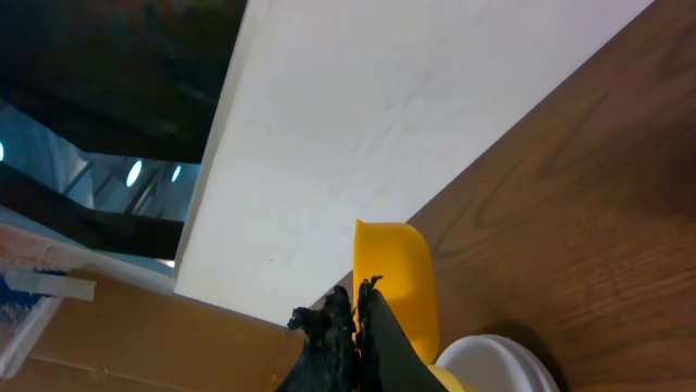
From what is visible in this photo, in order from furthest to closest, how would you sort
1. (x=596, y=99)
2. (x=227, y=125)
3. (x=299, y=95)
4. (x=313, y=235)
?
(x=313, y=235) > (x=227, y=125) > (x=299, y=95) > (x=596, y=99)

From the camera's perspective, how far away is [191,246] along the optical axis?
0.800m

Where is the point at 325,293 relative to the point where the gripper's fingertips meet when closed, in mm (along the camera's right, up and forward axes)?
(-47, -212, 785)

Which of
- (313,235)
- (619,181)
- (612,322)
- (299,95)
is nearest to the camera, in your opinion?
(612,322)

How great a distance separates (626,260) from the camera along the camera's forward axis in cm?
28.3

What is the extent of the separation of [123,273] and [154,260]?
0.275 feet

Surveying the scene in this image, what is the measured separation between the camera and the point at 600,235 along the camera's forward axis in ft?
1.020

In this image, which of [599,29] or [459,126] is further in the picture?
[459,126]

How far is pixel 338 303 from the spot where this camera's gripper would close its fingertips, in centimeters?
0.8

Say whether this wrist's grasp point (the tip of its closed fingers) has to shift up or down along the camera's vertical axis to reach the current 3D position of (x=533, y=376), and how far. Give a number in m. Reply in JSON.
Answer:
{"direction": "down", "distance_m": 0.112}

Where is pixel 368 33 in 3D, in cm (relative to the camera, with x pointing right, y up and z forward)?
(2.8, 19.0, 41.5)

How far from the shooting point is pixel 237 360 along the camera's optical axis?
0.961m

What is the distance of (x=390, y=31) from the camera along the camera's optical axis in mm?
410

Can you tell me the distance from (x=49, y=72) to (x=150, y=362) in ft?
2.231

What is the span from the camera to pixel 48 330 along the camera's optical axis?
2.646ft

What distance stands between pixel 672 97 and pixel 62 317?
1.158m

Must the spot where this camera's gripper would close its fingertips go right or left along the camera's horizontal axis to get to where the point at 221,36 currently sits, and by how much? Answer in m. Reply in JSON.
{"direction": "left", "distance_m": 0.169}

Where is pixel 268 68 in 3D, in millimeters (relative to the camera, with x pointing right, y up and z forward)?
(-99, 163, 457)

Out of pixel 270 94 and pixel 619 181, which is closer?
pixel 619 181

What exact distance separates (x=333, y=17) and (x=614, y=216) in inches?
13.77

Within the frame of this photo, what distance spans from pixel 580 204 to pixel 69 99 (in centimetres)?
77.8

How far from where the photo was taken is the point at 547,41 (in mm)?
402

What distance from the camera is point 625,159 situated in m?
0.319

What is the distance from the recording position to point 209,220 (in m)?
0.715

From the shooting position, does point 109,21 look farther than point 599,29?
Yes

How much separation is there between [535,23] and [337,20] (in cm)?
22.2

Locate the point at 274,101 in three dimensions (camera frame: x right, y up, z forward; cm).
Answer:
(-9.8, 12.9, 49.2)
